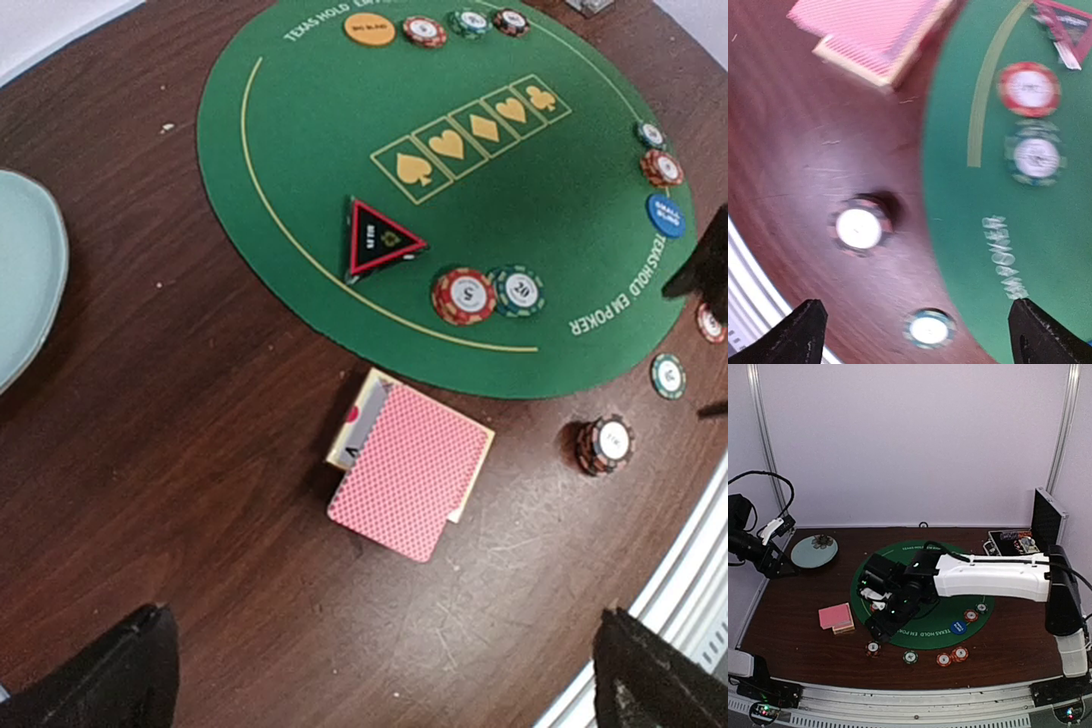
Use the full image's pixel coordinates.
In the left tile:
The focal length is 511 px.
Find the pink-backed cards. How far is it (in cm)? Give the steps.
Position in the image: (411, 472)
Edge pixels: (375, 542), (447, 409)
Apparent size = √((447 − 375)² + (542 − 409)²) = 151 px
Physical size ≈ 8.9 cm
Distance = focal length × physical size ÷ apparent size = 511 × 8.9 ÷ 151 = 30.1 cm
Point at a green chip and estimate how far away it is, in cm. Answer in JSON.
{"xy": [517, 290], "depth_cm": 36.7}
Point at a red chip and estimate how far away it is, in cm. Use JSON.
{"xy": [463, 296], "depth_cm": 34.8}
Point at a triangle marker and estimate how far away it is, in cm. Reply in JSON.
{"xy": [384, 239], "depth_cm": 35.0}
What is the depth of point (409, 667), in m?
0.30
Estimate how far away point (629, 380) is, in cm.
38.1
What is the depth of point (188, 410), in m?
0.31
